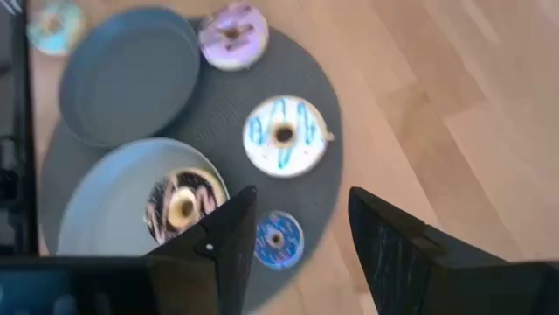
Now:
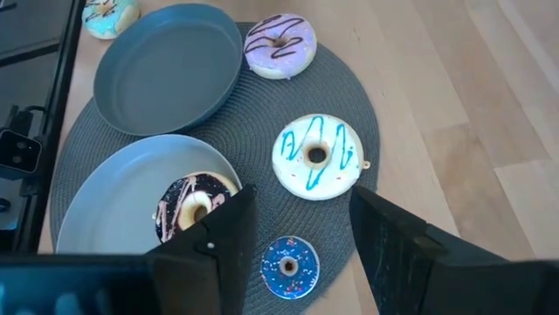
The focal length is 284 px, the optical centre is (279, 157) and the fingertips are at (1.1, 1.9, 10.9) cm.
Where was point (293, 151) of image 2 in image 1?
[262, 136]
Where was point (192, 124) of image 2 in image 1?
[163, 125]
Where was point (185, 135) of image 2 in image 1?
[159, 137]
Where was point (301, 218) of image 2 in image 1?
[280, 195]
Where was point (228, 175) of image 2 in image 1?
[206, 168]
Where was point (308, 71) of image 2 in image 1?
[265, 57]
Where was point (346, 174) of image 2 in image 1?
[313, 148]
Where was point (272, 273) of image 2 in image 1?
[262, 248]
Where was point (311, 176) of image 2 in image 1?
[281, 155]
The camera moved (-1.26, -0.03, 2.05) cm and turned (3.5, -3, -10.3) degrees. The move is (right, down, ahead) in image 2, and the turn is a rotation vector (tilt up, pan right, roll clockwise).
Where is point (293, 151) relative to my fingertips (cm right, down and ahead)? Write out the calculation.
In image 1: (262, 136)
Lens distortion: small
With the camera's turn undone = (262, 136) rotated by (-3.5, 3, 10.3) degrees = (279, 152)
Disparity in x = 279 − 293 = -14 px
Pixels from centre = 279 − 279 = 0 px
Depth = (focal length × move right − pixels from centre × move ahead) ÷ disparity = (284 × (-1.26) − 0 × 2.05) ÷ (-14) = (-357.84 − 0) ÷ (-14) = -357.84 ÷ (-14) = 25.6 cm
Right of the camera = (x − centre x) × depth ÷ focal length = (293 − 279) × 25.6 ÷ 284 = 1.3 cm
Down from the camera = (y − centre y) × depth ÷ focal length = (151 − 157) × 25.6 ÷ 284 = -0.5 cm
From the fingertips = (right, down, depth) − fingertips = (1.3, -0.5, 25.6) − (1.1, 1.9, 10.9) = (0.2, -2.4, 14.7) cm
Would the fingertips close on that exact spot? no
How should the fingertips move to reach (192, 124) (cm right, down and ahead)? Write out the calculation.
In image 1: (163, 125)
Lens distortion: small
With the camera's turn undone = (163, 125) rotated by (-3.5, 3, 10.3) degrees = (186, 124)
Disparity in x = 186 − 192 = -6 px, too small to triangulate
Estimated depth ≈ 30.6 cm
Right of the camera = (x − centre x) × depth ÷ focal length = (192 − 279) × 30.6 ÷ 284 = -9.4 cm
Down from the camera = (y − centre y) × depth ÷ focal length = (124 − 157) × 30.6 ÷ 284 = -3.6 cm
From the fingertips = (right, down, depth) − fingertips = (-9.4, -3.6, 30.6) − (1.1, 1.9, 10.9) = (-10.5, -5.5, 19.7) cm
Would the fingertips close on that exact spot? no
